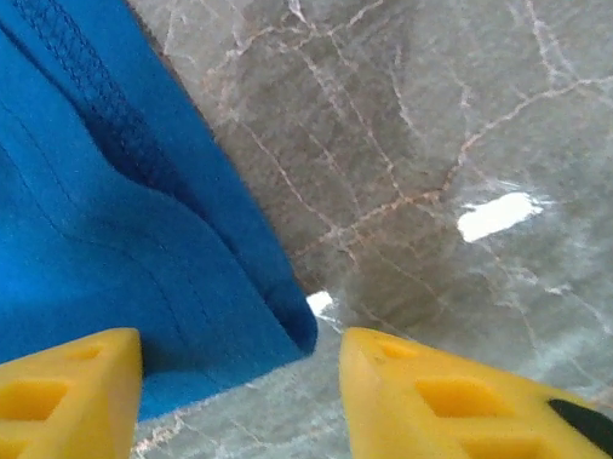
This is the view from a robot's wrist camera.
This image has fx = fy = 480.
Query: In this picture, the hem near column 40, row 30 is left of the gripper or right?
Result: left
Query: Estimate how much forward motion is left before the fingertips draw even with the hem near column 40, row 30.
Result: about 0.026 m
